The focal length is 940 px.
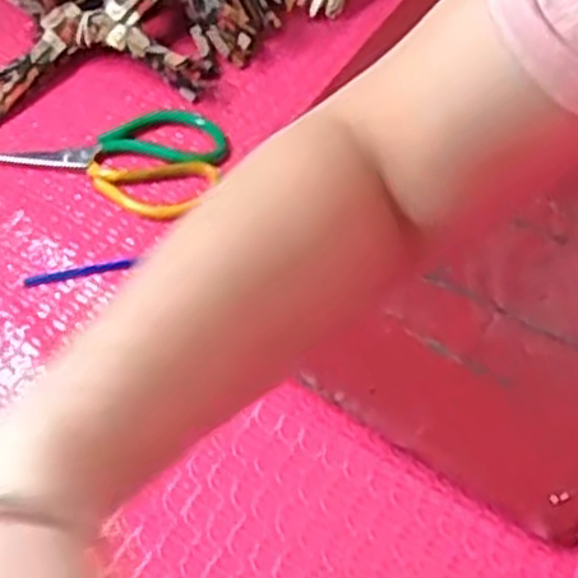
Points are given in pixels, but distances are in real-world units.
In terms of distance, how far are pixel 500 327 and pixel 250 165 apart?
0.361 m

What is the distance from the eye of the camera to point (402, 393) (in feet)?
2.036

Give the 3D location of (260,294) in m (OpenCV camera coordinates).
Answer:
(-0.008, 0.001, 0.275)

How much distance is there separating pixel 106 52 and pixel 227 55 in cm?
10.5

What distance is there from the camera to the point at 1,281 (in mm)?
686

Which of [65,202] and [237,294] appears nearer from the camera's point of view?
[237,294]

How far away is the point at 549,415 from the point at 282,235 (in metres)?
0.373

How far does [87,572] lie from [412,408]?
0.448 meters

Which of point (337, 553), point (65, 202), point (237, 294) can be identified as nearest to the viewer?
point (237, 294)

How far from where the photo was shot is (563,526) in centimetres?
57.6

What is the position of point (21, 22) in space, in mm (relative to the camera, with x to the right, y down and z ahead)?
(-238, -238, 812)

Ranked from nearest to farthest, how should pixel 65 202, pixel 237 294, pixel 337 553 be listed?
pixel 237 294
pixel 337 553
pixel 65 202

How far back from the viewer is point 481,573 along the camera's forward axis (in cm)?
57.4

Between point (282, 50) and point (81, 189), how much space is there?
0.216 m

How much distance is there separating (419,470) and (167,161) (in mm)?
314

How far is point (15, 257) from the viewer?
2.288 ft

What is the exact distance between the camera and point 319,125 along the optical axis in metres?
0.335

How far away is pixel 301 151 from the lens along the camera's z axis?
0.318 m

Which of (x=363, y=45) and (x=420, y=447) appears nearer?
(x=420, y=447)

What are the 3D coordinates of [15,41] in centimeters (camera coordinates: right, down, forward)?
(-24.1, -21.9, 80.5)

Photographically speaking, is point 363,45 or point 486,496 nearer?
point 486,496

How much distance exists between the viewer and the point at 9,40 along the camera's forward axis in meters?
0.803

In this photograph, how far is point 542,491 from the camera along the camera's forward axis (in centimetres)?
58.6
